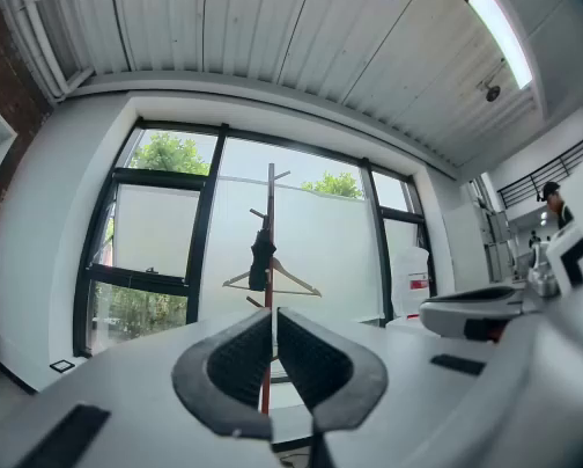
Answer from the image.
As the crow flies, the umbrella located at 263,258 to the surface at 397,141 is 2.19 meters.
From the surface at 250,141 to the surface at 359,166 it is 1.33 meters.
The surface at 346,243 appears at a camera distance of 1.66 meters.
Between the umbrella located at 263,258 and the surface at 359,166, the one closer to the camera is the umbrella located at 263,258.
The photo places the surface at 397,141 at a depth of 1.83 meters.
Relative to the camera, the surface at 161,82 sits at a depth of 0.96 meters.
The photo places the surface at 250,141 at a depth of 1.61 meters.
